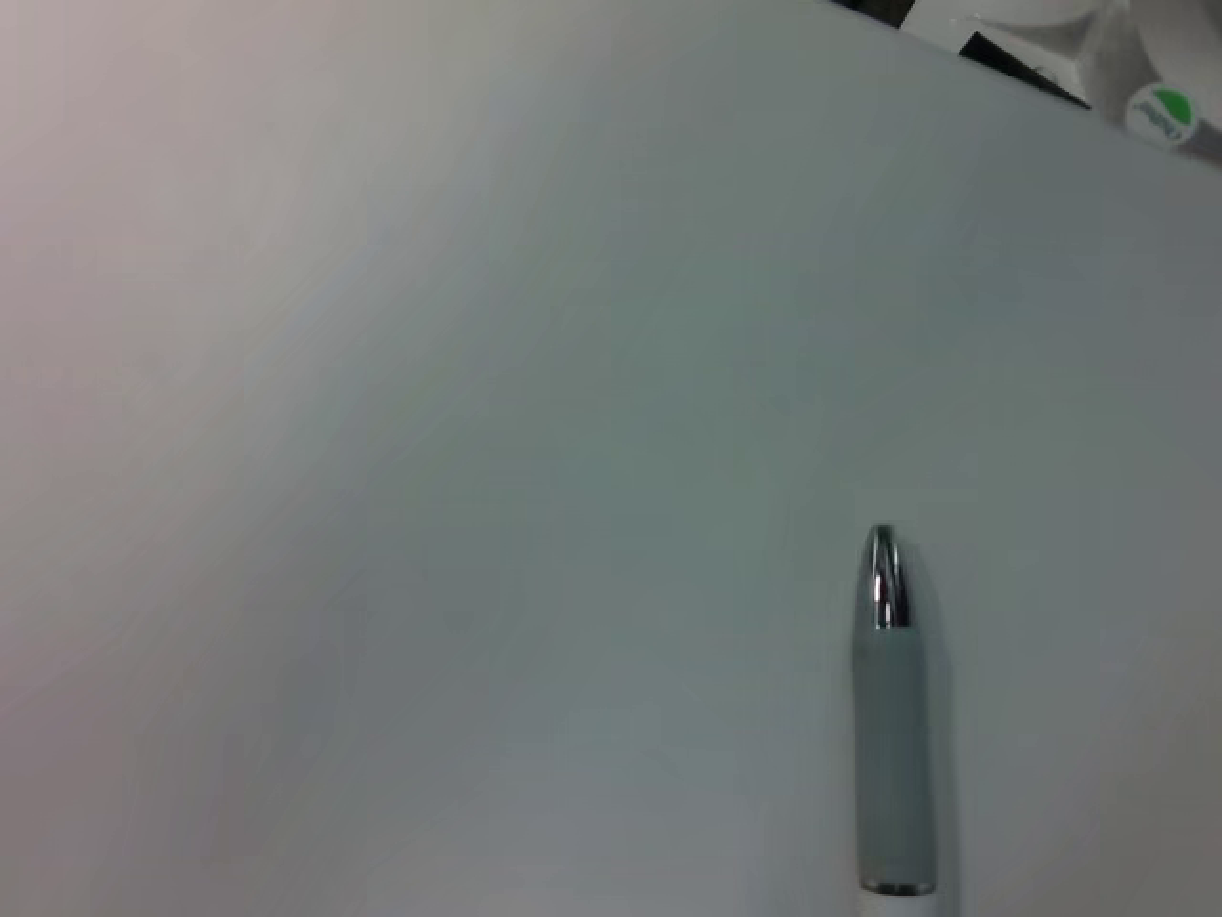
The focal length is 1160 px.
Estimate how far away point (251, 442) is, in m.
0.217
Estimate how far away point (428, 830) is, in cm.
20.3
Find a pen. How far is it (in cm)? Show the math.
Position in the image: (890, 719)
Opposite edges: (854, 712), (926, 709)
Apparent span = √((926 − 854)² + (712 − 709)²) = 72 px
True span ≈ 1.1 cm
Depth = focal length × true span ÷ apparent span = 1160 × 1.1 ÷ 72 = 17.7 cm
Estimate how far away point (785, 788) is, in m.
0.191
